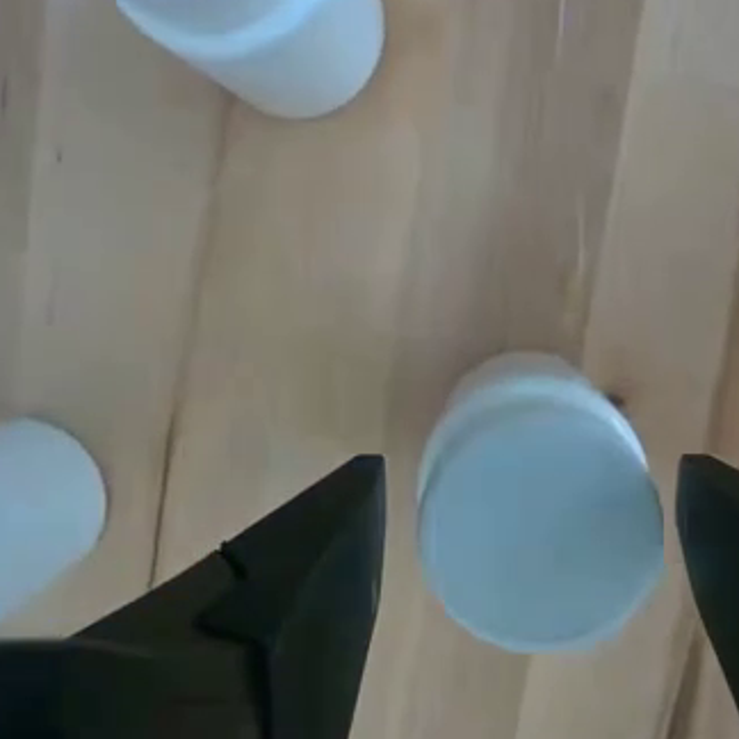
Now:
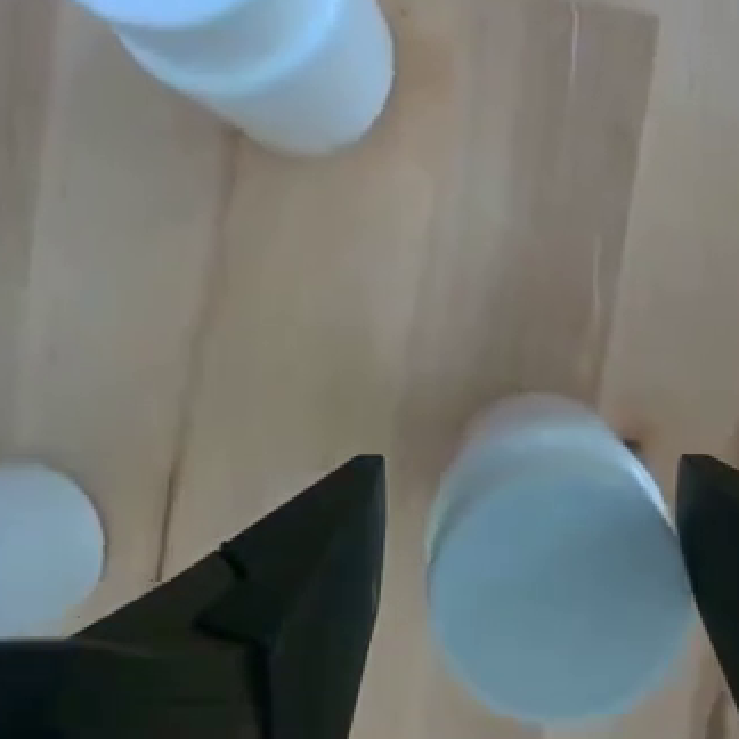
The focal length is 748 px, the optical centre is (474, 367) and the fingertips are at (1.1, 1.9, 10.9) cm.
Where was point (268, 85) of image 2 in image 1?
[257, 51]
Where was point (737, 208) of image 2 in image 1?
[719, 172]
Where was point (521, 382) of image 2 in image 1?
[507, 339]
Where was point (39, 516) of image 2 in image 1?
[43, 471]
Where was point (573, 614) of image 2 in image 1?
[556, 548]
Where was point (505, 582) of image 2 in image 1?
[491, 520]
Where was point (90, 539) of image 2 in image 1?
[91, 494]
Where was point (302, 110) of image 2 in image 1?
[291, 75]
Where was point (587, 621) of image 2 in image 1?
[568, 554]
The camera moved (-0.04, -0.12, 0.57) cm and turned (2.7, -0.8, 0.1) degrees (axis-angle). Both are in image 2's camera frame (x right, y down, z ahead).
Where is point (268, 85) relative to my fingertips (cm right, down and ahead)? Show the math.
In image 1: (257, 51)
Lens distortion: small
Without the rotation = (257, 51) rotated by (-2.7, 0.8, -0.1) degrees = (272, 93)
Shift in y = 93 - 85 = 8 px, too small to triangulate
Depth by eye ≈ 11.8 cm
Right of the camera = (x - centre x) * depth / focal length = (268 - 474) * 11.8 / 748 = -3.2 cm
Down from the camera = (y - centre y) * depth / focal length = (85 - 367) * 11.8 / 748 = -4.4 cm
From the fingertips = (right, down, depth) - fingertips = (-3.2, -4.4, 11.8) - (1.1, 1.9, 10.9) = (-4.3, -6.3, 0.9) cm
Between the fingers? no
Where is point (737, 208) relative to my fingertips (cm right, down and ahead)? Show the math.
In image 1: (719, 172)
Lens distortion: small
Without the rotation = (719, 172) rotated by (-2.7, 0.8, -0.1) degrees = (728, 208)
Shift in x = 728 - 737 = -9 px, too small to triangulate
Depth by eye ≈ 16.4 cm
Right of the camera = (x - centre x) * depth / focal length = (737 - 474) * 16.4 / 748 = 5.8 cm
Down from the camera = (y - centre y) * depth / focal length = (208 - 367) * 16.4 / 748 = -3.5 cm
From the fingertips = (right, down, depth) - fingertips = (5.8, -3.5, 16.4) - (1.1, 1.9, 10.9) = (4.7, -5.4, 5.5) cm
Between the fingers? no
